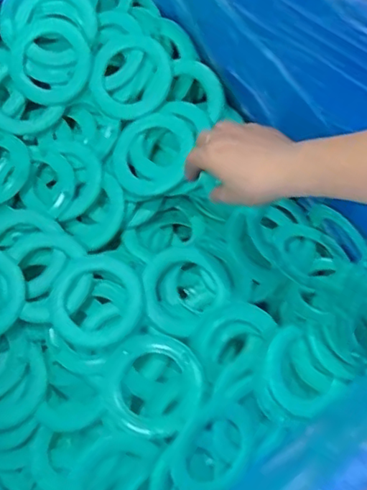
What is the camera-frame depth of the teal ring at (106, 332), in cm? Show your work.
Edge pixels: (96, 254), (96, 348)
Actual span across the line of sight ≈ 10.8 cm
Span in the image = 348 − 254 = 94 px
Focal length ≈ 570 px
Distance = focal length × actual span / span in the image = 570 × 10.8 / 94 = 65.5 cm
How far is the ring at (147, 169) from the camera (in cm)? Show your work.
Edge pixels: (155, 113), (155, 196)
Actual span across the line of sight ≈ 10.2 cm
Span in the image = 196 − 113 = 83 px
Distance = focal length × actual span / span in the image = 570 × 10.2 / 83 = 70.0 cm
